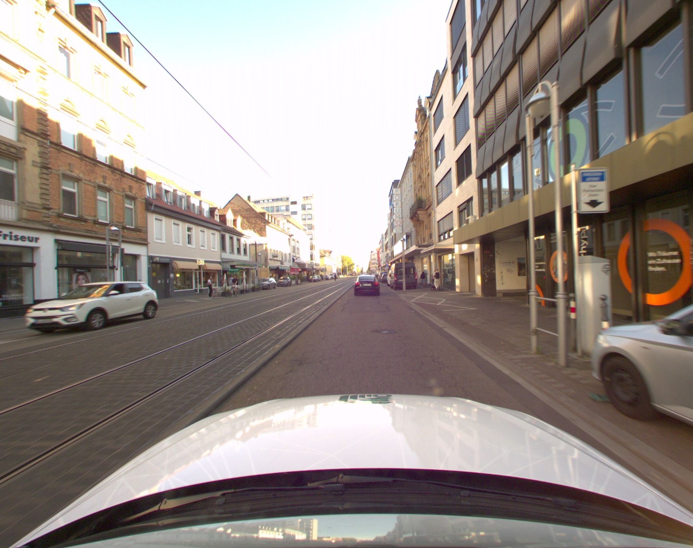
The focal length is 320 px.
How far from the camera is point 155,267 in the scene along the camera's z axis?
28196 millimetres

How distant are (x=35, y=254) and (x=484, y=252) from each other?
2341 cm

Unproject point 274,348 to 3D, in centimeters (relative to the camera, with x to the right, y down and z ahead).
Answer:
(-143, 146, 652)

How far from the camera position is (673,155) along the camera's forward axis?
193 inches

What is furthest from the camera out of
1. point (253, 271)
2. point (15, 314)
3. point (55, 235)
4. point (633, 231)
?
point (253, 271)

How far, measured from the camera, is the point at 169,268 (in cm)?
2807

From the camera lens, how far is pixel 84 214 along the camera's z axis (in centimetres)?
1986

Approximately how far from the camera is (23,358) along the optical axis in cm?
666

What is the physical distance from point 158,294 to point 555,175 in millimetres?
14743

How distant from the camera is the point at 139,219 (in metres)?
24.6

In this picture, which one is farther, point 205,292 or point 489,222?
point 205,292

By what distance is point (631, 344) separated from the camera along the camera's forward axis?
3044mm

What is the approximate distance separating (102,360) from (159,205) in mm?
23739

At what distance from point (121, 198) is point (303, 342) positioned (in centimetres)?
2227

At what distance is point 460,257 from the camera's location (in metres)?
22.2

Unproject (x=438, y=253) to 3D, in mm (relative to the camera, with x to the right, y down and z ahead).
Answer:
(8321, -1783, 28515)

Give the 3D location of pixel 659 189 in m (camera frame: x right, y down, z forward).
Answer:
(6.46, -1.72, 6.34)

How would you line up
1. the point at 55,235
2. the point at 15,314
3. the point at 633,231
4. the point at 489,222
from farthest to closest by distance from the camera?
the point at 55,235
the point at 15,314
the point at 489,222
the point at 633,231

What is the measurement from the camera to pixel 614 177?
6.08m

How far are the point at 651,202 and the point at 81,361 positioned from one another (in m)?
12.5

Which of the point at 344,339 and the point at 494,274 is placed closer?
the point at 344,339

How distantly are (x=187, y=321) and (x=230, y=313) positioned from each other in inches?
78.3

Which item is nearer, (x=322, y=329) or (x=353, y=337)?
(x=353, y=337)
